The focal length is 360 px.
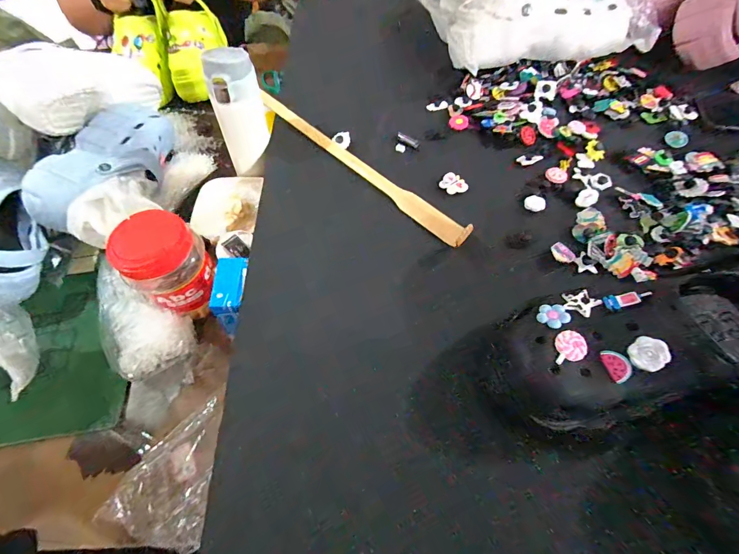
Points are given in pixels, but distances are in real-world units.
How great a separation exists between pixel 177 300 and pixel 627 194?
1.858 feet

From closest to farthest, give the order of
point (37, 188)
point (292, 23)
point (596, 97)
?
point (37, 188) → point (596, 97) → point (292, 23)

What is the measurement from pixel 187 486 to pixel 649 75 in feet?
2.767

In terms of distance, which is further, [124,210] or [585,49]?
[585,49]

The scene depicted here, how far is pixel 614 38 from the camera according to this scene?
0.543m

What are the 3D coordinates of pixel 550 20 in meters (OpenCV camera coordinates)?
(0.263, -0.373, 0.518)

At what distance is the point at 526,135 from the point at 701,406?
372 millimetres

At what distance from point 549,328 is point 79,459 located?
0.510 m

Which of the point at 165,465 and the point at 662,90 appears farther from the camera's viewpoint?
the point at 662,90

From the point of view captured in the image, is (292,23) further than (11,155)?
Yes

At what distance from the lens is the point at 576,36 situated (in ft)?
1.744

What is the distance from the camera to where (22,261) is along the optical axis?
1.553ft

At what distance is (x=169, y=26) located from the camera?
70.5cm

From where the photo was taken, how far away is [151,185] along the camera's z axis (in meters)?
0.535

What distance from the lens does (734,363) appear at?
27.2 centimetres

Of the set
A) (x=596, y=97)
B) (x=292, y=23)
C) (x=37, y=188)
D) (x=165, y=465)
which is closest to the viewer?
(x=165, y=465)

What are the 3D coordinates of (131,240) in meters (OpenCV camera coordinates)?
(-0.269, -0.042, 0.401)

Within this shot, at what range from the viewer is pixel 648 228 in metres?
0.416

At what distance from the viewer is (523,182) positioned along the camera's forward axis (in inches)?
18.04

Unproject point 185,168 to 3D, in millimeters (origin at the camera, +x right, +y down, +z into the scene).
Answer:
(-305, -179, 589)

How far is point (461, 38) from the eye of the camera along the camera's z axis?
20.90 inches

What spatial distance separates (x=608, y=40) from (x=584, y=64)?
46mm

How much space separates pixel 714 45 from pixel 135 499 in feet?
3.047
